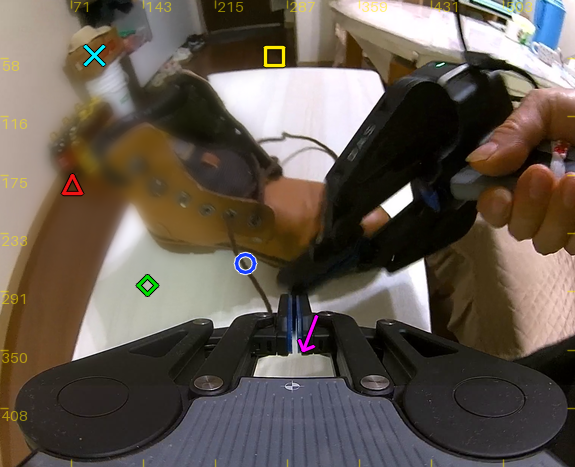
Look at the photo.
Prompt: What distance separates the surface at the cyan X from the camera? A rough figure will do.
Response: Approximately 1.24 m.

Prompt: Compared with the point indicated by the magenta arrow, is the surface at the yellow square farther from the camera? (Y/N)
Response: Y

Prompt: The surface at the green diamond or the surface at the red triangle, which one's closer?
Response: I'd say the surface at the green diamond.

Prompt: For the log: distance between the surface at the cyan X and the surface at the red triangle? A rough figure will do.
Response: About 0.86 m apart.

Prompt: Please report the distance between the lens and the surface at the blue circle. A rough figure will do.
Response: About 0.29 m from the camera.

